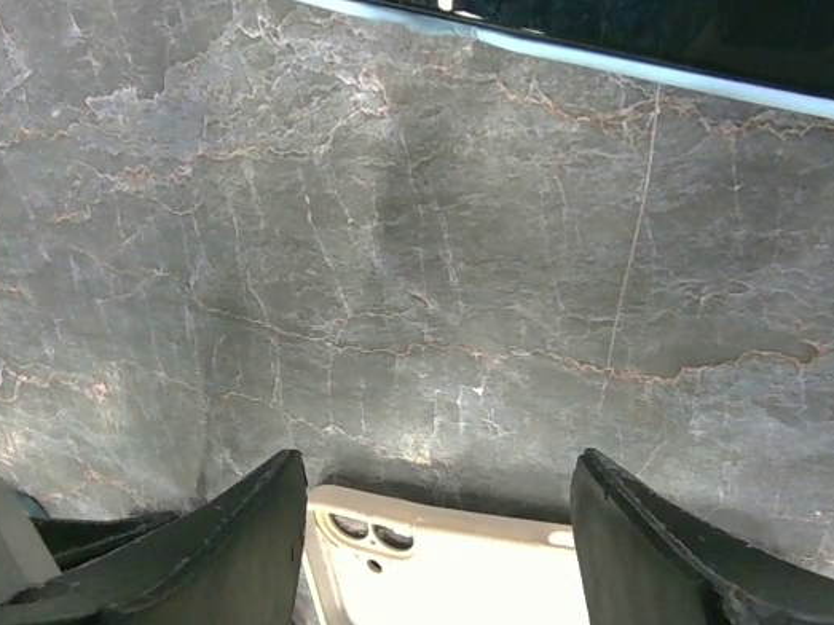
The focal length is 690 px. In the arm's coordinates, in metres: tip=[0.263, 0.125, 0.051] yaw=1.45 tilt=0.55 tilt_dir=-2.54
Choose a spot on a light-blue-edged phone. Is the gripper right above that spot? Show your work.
Light-blue-edged phone: at (731, 39)
Spot straight below the gripper: (504, 373)
Error right in the picture ≈ 0.043 m
Error up in the picture ≈ 0.083 m
Picture right, in the arm's axes = (cos(yaw), sin(yaw)) = (cos(1.45), sin(1.45)) = (0.121, 0.993)
Picture up, in the arm's axes = (-sin(yaw), cos(yaw)) = (-0.993, 0.121)
Move = error right × picture right + error up × picture up = 0.043 × (0.121, 0.993) + 0.083 × (-0.993, 0.121) = (-0.077, 0.053) m
Target = tip + move = (0.263, 0.125) + (-0.077, 0.053) = (0.186, 0.178) m
Length of the move = √((-0.077)² + 0.053²) = 0.093 m
Lined up (within 0.02 m)? 0.093 ≥ 0.02, so no
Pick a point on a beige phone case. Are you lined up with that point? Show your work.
Beige phone case: at (476, 614)
Spot straight below the gripper: (504, 373)
Error right in the picture ≈ -0.006 m
Error up in the picture ≈ -0.089 m
Picture right, in the arm's axes = (cos(yaw), sin(yaw)) = (cos(1.45), sin(1.45)) = (0.121, 0.993)
Picture up, in the arm's axes = (-sin(yaw), cos(yaw)) = (-0.993, 0.121)
Move = error right × picture right + error up × picture up = -0.006 × (0.121, 0.993) + (-0.089) × (-0.993, 0.121) = (0.088, -0.017) m
Target = tip + move = (0.263, 0.125) + (0.088, -0.017) = (0.351, 0.108) m
Length of the move = √(0.088² + (-0.017)²) = 0.090 m
Lined up (within 0.02 m)? 0.090 ≥ 0.02, so no
